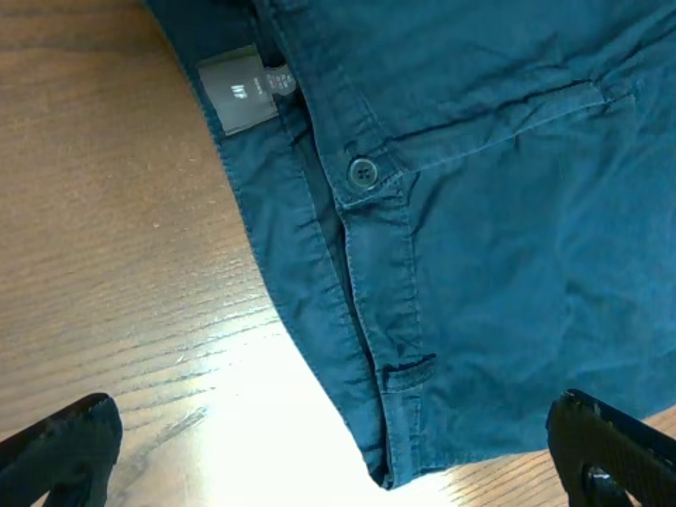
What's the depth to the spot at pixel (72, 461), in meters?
0.079 meters

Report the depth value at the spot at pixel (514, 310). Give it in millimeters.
275 millimeters

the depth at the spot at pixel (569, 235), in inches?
11.0 inches

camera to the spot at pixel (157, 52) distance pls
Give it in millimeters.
226 millimeters

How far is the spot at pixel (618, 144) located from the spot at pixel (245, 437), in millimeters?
285 millimeters

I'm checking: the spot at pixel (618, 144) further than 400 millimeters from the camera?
no

